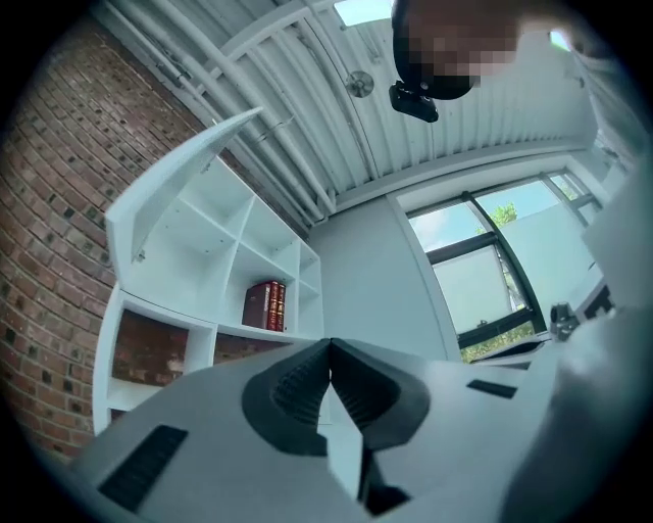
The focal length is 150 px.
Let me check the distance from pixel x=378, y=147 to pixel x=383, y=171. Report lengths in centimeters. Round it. 30
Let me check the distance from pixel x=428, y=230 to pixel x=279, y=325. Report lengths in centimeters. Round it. 176
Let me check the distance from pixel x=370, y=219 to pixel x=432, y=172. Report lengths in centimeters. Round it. 91
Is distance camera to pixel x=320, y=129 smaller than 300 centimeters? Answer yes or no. Yes
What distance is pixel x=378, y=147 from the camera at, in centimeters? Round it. 139
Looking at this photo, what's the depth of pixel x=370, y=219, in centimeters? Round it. 159
